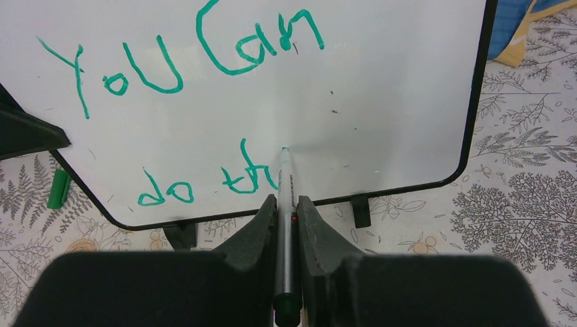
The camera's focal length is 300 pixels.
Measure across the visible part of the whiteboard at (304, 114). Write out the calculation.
Physical size ≈ 29.9 cm
Edges: (31, 114), (470, 114)
Apparent size = 470 − 31 = 439 px
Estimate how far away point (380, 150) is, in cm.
21.7
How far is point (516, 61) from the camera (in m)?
0.276
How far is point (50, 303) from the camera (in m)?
0.030
